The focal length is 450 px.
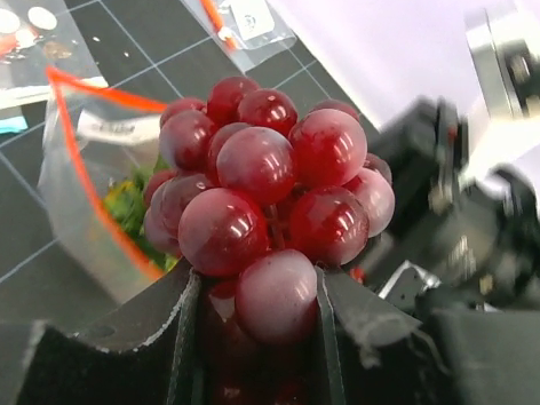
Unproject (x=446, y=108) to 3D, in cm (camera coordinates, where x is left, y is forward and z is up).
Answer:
(-9.3, 23.5, 5.0)

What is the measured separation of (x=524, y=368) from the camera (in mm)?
32

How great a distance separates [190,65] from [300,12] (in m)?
0.24

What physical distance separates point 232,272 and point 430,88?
640 mm

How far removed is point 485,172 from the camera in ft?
0.69

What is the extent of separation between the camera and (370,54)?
27.33 inches

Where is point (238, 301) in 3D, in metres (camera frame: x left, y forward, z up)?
(0.007, 0.101, -0.022)

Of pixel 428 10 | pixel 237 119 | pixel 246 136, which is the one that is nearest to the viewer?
pixel 246 136

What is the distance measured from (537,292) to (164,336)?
8.44 inches

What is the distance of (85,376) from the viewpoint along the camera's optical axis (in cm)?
4.1

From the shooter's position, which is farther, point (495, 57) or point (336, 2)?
point (336, 2)

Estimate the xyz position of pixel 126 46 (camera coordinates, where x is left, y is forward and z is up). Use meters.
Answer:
(0.176, 0.541, 0.191)

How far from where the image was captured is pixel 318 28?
708mm

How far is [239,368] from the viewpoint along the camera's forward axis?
103 mm

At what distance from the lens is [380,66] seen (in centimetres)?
69.5

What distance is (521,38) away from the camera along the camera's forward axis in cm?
17.0

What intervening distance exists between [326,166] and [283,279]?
34 mm

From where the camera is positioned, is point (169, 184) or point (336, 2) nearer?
point (169, 184)

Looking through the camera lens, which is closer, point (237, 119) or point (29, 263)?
point (237, 119)

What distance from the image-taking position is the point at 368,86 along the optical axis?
72.0 cm

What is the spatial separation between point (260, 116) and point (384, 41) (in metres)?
0.61

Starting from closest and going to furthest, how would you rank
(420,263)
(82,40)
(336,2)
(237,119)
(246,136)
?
(246,136)
(237,119)
(420,263)
(82,40)
(336,2)

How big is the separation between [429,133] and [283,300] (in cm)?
14.4
